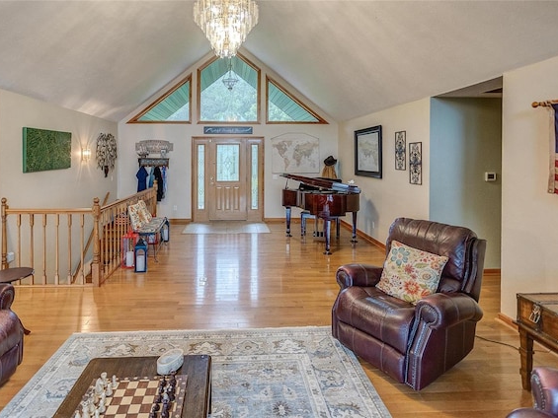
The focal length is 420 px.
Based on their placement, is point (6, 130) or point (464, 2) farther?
point (6, 130)

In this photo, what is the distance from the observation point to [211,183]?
1044 cm

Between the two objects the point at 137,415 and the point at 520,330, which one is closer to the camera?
the point at 137,415

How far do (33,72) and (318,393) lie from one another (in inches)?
189

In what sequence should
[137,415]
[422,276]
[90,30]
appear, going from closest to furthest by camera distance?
[137,415]
[422,276]
[90,30]

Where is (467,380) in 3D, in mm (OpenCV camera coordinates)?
(1273, 1156, 2840)

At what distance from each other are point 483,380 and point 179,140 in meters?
8.75

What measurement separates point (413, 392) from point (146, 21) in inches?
200

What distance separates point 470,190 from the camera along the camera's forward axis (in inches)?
219

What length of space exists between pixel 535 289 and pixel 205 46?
7453mm

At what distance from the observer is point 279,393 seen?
2659 mm

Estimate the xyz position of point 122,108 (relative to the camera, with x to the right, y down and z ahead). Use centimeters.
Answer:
(-329, -212, 903)

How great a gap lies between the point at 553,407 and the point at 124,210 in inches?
229

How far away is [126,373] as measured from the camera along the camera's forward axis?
2.15m

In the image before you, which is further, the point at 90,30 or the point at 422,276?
the point at 90,30

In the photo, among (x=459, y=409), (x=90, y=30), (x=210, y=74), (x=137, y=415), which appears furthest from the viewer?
(x=210, y=74)

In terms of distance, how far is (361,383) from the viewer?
2787 mm

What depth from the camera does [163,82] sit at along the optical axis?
30.1 feet

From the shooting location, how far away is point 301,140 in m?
10.4

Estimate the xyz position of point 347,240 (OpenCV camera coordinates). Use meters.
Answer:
(1.29, 0.59, 8.01)

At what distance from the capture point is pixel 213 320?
3923 millimetres

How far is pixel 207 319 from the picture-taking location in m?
3.95

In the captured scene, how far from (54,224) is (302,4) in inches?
180
